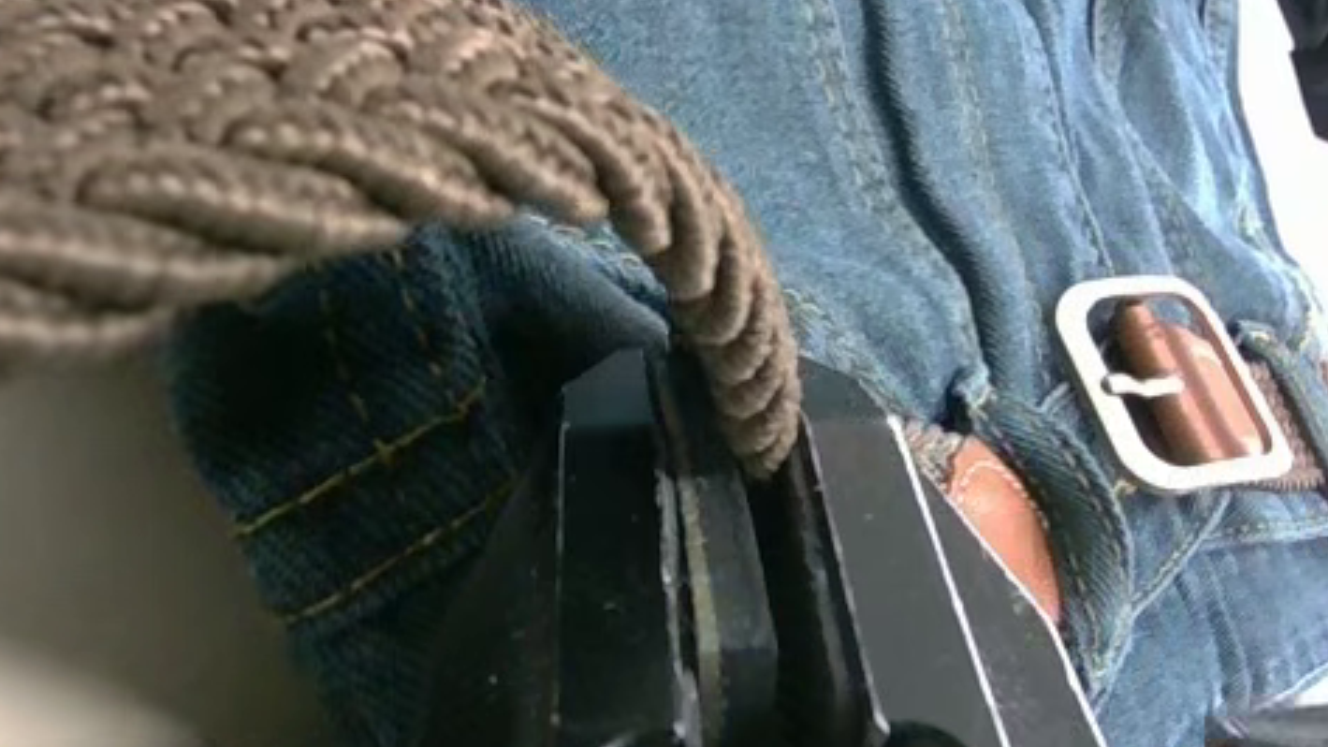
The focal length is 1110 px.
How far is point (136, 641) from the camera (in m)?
0.09
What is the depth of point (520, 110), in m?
0.06
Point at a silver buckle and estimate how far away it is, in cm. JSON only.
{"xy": [1104, 388], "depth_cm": 17.7}
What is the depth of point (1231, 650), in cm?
20.0
